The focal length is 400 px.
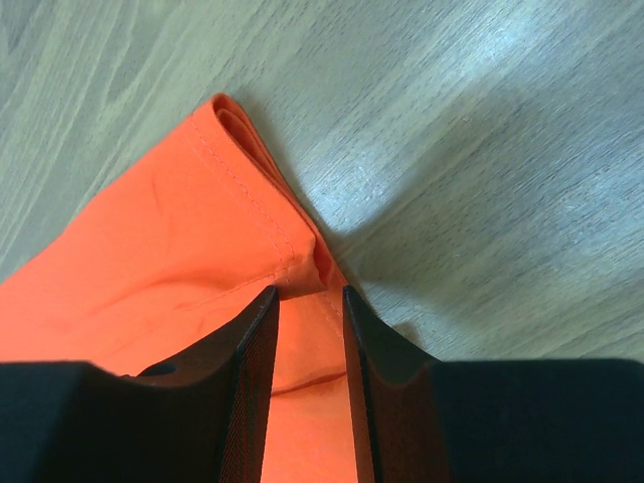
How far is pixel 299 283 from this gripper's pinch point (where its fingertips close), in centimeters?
1.8

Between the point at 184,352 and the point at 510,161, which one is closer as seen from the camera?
the point at 184,352

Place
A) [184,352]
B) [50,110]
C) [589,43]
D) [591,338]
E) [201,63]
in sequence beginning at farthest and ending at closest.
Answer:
[50,110] → [201,63] → [591,338] → [589,43] → [184,352]

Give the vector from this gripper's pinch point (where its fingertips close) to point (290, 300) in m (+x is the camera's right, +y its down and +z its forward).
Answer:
(-0.009, 0.006, 0.027)

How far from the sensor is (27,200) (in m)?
0.22

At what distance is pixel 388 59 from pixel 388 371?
0.10 m

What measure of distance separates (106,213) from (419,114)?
15.3 centimetres

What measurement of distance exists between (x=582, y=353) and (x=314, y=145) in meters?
0.12

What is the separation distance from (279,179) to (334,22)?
5.9 cm

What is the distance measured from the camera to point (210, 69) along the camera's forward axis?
15.5cm

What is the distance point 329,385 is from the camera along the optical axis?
7.29 inches

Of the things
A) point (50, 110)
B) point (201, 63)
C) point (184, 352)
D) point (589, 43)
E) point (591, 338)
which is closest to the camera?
point (184, 352)

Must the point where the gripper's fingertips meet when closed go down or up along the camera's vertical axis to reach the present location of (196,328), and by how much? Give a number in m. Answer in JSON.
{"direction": "down", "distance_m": 0.025}

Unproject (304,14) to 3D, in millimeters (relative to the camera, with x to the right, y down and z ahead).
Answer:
(-7, -80, 136)

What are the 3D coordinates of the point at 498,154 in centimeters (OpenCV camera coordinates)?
(5.6, -2.9, 12.8)

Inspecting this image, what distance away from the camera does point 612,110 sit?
113 mm

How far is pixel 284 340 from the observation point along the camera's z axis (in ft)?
0.60

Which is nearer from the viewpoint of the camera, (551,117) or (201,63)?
(551,117)

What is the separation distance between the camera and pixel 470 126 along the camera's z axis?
0.13 meters

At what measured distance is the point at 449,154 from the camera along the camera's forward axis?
0.13 meters

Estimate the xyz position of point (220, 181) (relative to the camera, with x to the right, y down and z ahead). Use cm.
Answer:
(-4.3, -2.6, 16.5)

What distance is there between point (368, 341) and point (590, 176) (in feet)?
0.29

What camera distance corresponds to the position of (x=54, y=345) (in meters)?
0.27

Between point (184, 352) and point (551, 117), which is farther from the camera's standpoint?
point (551, 117)

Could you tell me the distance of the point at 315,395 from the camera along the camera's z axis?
0.19 metres

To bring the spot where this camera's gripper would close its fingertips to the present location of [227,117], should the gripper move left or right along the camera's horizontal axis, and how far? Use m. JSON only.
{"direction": "left", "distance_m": 0.031}
